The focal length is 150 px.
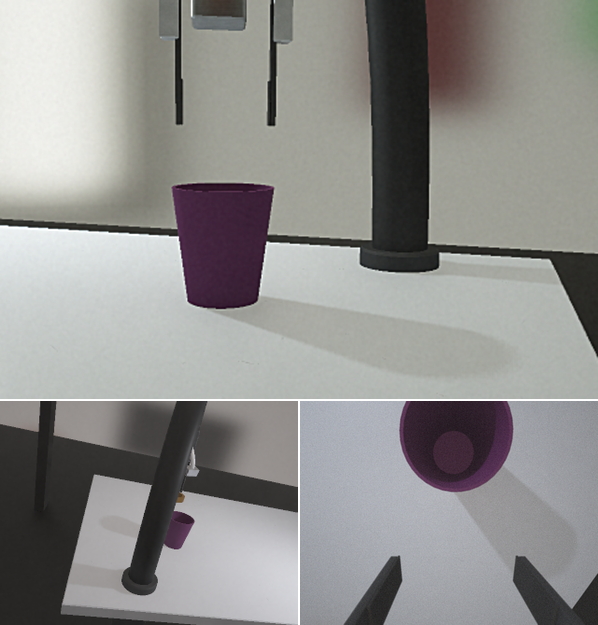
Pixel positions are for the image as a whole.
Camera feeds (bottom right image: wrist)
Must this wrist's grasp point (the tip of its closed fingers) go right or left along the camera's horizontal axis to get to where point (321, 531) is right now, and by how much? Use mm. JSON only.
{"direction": "left", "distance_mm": 211}

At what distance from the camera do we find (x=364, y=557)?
0.851ft

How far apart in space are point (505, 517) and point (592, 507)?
13.2cm

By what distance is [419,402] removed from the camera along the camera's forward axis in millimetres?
127

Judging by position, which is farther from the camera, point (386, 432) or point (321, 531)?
point (321, 531)

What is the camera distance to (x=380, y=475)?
0.228m

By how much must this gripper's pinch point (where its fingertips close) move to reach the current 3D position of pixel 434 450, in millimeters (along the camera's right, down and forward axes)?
(-25, -118, 128)

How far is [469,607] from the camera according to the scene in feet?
0.922

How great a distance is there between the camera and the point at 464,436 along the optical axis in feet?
0.695

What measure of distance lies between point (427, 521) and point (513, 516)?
135 millimetres

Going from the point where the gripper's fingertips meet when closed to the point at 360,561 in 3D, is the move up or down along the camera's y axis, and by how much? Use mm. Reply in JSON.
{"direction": "down", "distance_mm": 51}

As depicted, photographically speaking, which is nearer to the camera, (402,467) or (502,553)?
(402,467)

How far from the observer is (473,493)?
234 millimetres

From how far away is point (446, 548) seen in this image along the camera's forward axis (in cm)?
25.5

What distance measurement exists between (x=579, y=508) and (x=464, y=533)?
18.0 centimetres

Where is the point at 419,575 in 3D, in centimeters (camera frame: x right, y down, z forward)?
(-5.1, 10.6, 26.6)

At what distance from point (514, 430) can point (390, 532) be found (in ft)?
0.782

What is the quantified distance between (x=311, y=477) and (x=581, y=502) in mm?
409

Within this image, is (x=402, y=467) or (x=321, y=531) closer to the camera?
(x=402, y=467)

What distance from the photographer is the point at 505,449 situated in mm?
127

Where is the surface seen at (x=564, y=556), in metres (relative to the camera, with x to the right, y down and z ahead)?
(0.192, 0.072, 0.257)

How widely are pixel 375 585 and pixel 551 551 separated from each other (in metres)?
0.278

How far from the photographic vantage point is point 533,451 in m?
0.220

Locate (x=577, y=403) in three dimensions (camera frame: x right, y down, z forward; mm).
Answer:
(171, -146, 205)

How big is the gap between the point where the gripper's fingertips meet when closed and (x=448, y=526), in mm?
158
